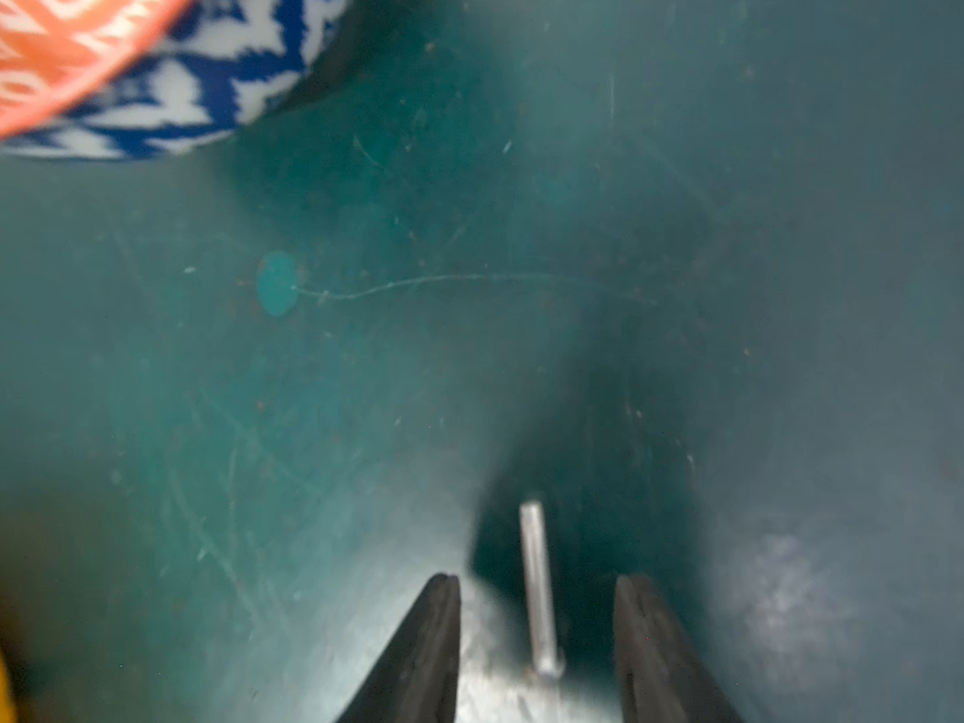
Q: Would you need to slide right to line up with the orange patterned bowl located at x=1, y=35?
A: No
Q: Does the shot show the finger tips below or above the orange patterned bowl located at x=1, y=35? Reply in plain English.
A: In the shot, the finger tips are below the orange patterned bowl located at x=1, y=35.
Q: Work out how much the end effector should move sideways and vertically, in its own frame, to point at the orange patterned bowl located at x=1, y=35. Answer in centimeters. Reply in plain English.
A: To line the gripper up with the orange patterned bowl located at x=1, y=35 in its own frame, it should move 10.8 cm left and 10.0 cm up.
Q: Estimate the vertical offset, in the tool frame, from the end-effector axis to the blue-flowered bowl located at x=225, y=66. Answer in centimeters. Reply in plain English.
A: For the arm to point straight at the blue-flowered bowl located at x=225, y=66, its up/down shift in the tool frame is 9.3 cm up.
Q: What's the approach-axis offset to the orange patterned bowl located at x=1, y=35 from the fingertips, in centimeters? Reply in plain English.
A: Depth-wise, along the approach, the orange patterned bowl located at x=1, y=35 lies in front of the fingers by 4.6 cm.
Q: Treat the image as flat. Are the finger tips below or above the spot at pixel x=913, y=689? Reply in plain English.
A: The finger tips appear above the spot at pixel x=913, y=689 in the image.
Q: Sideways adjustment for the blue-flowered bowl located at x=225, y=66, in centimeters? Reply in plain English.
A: The left/right gap between the gripper fingers and the blue-flowered bowl located at x=225, y=66 measures 4.7 cm left.
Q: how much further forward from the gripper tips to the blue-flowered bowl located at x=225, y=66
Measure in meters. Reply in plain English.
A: Along where the gripper points, the separation between its tips and the blue-flowered bowl located at x=225, y=66 is 0.018 m.
